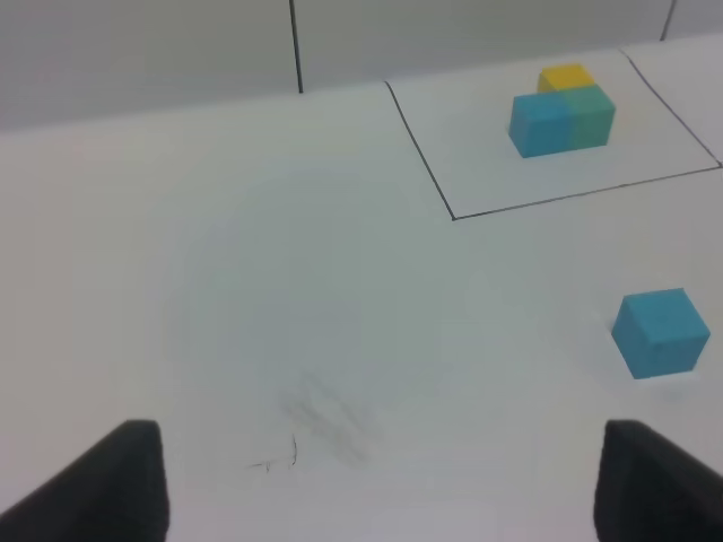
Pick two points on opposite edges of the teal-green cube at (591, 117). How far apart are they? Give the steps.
Real size ≈ 5.3 cm
Edge pixels: (585, 87), (597, 146)
Size in the image = √((597 - 585)² + (146 - 87)²) = 60 px
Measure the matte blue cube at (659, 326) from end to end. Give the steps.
Real size ≈ 5.1 cm
Edge pixels: (654, 292), (667, 372)
Size in the image = √((667 - 654)² + (372 - 292)²) = 81 px
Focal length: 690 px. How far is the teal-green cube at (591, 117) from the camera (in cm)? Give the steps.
Distance from the camera = focal length × real size / size in the image = 690 × 5.3 / 60 = 61.0 cm
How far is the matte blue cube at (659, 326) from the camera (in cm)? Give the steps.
Distance from the camera = focal length × real size / size in the image = 690 × 5.1 / 81 = 43.4 cm
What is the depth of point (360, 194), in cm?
59.4
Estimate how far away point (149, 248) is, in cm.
55.6
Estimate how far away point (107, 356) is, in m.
0.475
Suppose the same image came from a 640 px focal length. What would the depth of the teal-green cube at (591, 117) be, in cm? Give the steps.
Distance from the camera = focal length × real size / size in the image = 640 × 5.3 / 60 = 56.5 cm
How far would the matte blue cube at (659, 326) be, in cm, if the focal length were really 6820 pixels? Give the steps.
Distance from the camera = focal length × real size / size in the image = 6820 × 5.1 / 81 = 429.4 cm
